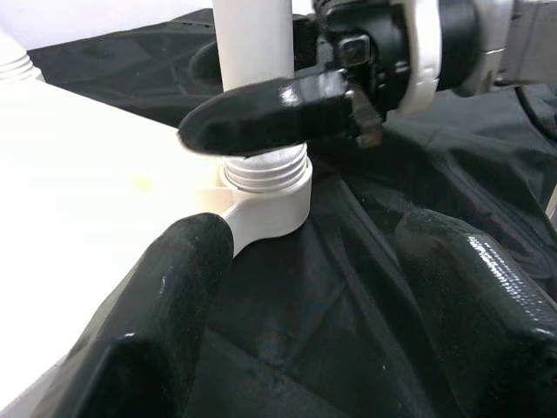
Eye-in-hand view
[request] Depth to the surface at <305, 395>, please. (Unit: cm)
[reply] 13.4
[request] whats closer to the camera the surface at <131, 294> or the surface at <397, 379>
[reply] surface at <131, 294>
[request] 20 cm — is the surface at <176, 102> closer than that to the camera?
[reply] No
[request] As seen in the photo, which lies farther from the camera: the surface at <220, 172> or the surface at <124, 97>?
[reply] surface at <124, 97>
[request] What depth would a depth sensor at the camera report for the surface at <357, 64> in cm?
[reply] 13.9
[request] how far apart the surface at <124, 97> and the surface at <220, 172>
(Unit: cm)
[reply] 21.3
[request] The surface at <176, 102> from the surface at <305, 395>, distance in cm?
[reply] 27.6
